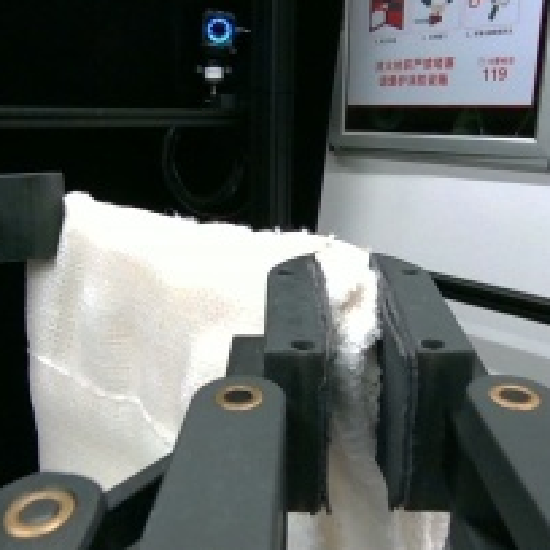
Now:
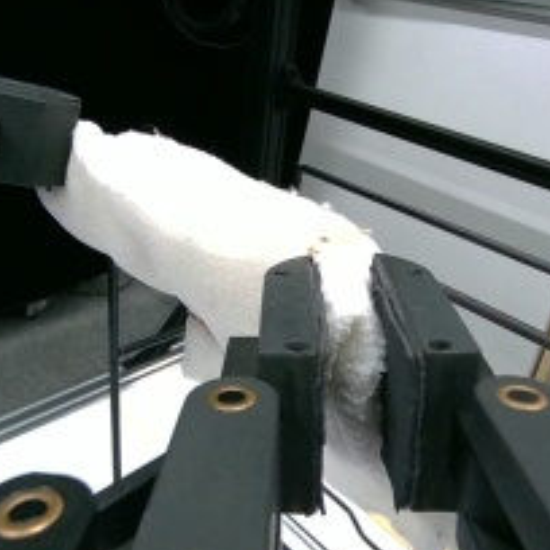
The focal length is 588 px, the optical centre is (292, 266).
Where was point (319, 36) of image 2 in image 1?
[312, 198]
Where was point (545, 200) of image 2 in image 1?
[546, 328]
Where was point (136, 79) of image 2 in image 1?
hidden
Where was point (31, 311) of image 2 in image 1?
hidden
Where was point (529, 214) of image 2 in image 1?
[533, 342]
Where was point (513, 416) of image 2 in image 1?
on the gripper
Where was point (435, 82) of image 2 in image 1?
[423, 228]
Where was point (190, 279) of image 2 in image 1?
moved
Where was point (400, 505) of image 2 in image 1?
on the gripper
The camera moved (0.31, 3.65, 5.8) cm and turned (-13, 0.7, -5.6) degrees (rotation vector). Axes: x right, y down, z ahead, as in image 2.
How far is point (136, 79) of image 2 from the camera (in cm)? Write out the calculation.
Same point in image 1: hidden, so can't triangulate
Estimated depth ≈ 135.0 cm
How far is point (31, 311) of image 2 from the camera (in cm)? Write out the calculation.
Same point in image 1: hidden, so can't triangulate
Estimated depth ≈ 164.9 cm
